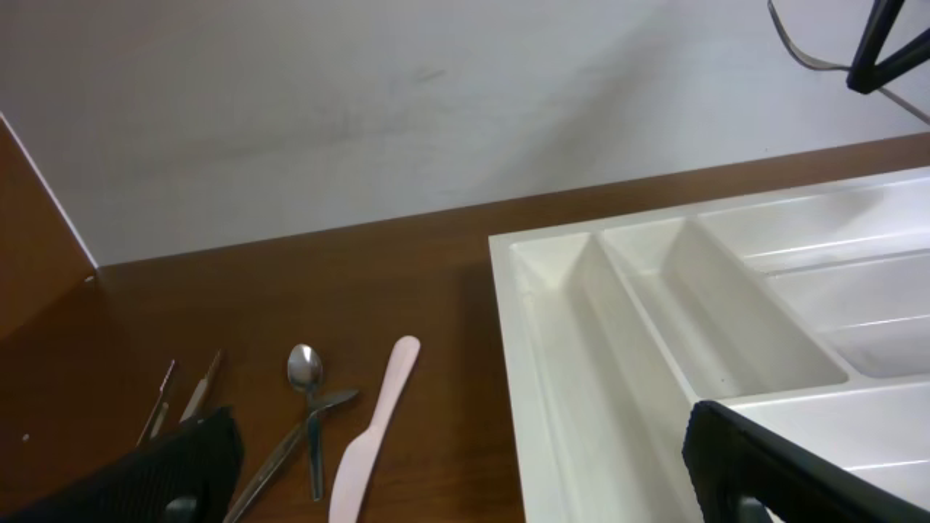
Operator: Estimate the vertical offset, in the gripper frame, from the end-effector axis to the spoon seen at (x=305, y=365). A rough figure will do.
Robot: For the arm to point straight at the spoon seen at (x=305, y=365), its up/down shift in the end effector's frame is 16 cm down.
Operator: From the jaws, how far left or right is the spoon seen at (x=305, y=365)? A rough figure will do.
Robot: The horizontal offset in the image from the tool tip to the spoon seen at (x=305, y=365) is 13 cm to the left.
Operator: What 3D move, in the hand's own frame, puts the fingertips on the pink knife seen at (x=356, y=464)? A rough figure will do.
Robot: Using the gripper's own axes, the move from the fingertips to the pink knife seen at (x=356, y=464) is 7 cm to the left, 18 cm down and 14 cm forward.
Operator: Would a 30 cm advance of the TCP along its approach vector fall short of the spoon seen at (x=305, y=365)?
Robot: no
